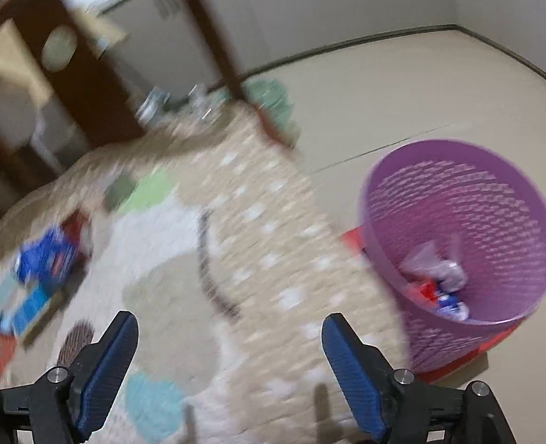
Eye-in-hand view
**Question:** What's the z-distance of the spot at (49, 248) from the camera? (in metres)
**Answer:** roughly 0.230 metres

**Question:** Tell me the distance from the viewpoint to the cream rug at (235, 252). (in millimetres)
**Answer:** roughly 240 millimetres

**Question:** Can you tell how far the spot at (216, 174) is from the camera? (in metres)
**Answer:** roughly 0.315 metres

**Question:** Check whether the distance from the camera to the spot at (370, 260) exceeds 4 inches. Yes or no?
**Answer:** yes

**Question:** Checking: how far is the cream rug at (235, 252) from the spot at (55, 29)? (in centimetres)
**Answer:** roughly 37.2 centimetres

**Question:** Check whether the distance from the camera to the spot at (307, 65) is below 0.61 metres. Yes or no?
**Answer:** no

